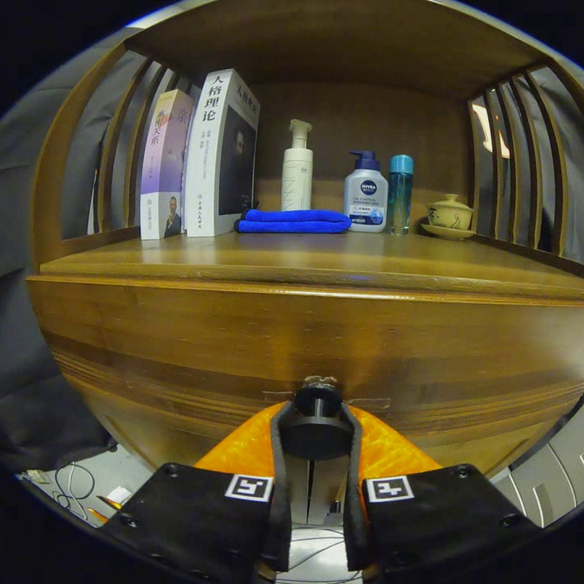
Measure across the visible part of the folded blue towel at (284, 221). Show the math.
Physical span ≈ 13.4 cm
Edges: (238, 221), (350, 222)
Span in the image = √((350 - 238)² + (222 - 221)²) = 112 px
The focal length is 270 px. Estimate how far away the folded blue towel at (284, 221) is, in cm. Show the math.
Distance from the camera = focal length · physical span / span in the image = 270 · 13.4 / 112 = 32.3 cm
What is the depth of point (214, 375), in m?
0.150
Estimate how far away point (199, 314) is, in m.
0.136
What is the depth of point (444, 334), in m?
0.136
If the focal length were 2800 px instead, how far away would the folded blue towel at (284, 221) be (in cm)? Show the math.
Distance from the camera = focal length · physical span / span in the image = 2800 · 13.4 / 112 = 335.0 cm
